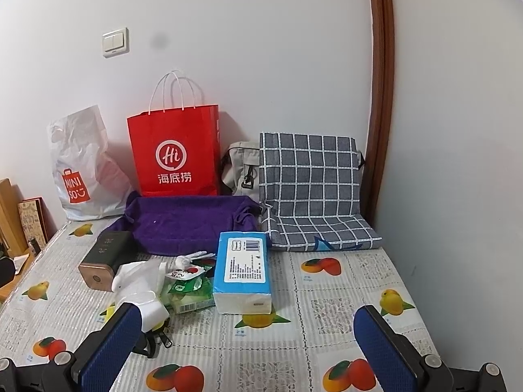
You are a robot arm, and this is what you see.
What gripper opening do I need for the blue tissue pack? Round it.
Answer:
I'd put it at 9 centimeters.
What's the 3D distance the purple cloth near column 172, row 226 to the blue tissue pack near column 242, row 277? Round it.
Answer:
Best guess: 30 centimeters.
